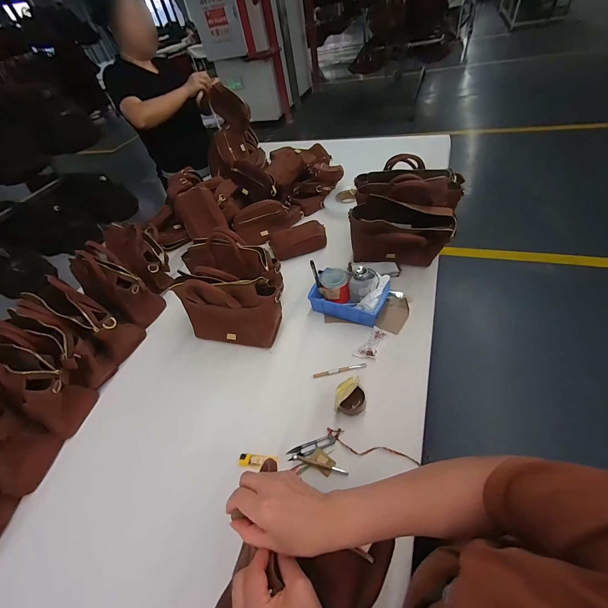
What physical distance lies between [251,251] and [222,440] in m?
0.484

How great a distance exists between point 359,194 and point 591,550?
2.885 ft

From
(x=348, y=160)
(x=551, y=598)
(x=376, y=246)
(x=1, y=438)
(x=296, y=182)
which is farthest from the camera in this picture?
(x=348, y=160)

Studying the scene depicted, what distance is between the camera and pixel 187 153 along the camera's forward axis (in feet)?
5.196

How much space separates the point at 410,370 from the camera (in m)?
0.669

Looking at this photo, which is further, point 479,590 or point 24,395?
point 24,395

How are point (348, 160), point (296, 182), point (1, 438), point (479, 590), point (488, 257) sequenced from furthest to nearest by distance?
1. point (488, 257)
2. point (348, 160)
3. point (296, 182)
4. point (1, 438)
5. point (479, 590)

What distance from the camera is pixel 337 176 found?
111.7cm

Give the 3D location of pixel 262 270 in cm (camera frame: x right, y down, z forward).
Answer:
(-10.7, -8.8, 73.5)

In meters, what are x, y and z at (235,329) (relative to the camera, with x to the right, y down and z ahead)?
(-0.188, 0.070, 0.767)

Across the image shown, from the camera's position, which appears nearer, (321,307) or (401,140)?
(321,307)

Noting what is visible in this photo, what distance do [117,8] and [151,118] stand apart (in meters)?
0.485

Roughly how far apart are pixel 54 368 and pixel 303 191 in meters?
0.999

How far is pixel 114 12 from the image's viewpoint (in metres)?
1.214

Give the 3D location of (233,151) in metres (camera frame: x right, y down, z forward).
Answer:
(-0.348, -0.750, 1.384)

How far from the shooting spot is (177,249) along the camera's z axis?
1.152 metres

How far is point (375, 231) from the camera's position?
777mm

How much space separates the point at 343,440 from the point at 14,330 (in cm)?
79.5

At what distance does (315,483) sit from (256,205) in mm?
894

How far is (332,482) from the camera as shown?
0.536 m

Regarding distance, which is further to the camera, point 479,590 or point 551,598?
point 479,590

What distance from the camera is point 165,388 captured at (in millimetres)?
771

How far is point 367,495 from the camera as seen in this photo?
1.056 feet
